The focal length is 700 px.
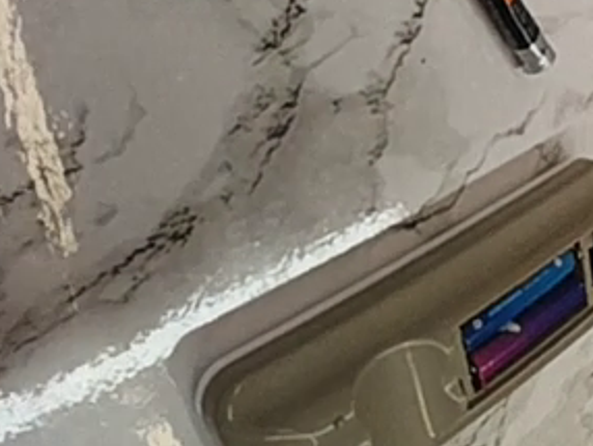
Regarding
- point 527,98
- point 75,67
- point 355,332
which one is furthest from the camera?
point 527,98

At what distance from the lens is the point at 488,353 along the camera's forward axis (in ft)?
0.544

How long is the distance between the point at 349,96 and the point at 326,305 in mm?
48

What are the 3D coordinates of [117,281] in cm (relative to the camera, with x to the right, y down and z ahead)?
(-3.6, 1.2, 13.9)

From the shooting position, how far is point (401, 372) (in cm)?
15.1

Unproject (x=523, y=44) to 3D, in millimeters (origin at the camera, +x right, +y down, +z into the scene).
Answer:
(59, -46, 170)

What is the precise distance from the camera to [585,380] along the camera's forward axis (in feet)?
0.730

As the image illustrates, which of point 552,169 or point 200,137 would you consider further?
point 552,169

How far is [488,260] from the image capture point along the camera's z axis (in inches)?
6.41

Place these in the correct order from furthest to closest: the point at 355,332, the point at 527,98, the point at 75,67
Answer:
the point at 527,98 → the point at 355,332 → the point at 75,67

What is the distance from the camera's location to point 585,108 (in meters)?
0.197

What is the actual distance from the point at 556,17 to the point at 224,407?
0.139m

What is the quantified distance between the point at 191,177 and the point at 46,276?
0.117 ft

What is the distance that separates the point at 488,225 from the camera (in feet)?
0.555

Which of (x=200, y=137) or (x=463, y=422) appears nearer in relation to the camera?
(x=200, y=137)

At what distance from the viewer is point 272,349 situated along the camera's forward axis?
146 millimetres

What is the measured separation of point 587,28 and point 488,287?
0.091 metres

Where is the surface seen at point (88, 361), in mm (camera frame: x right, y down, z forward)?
(-43, 29, 139)

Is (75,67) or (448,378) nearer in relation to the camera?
(75,67)

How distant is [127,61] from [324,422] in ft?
0.273

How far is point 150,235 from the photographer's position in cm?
14.0

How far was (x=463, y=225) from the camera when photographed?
0.174 meters
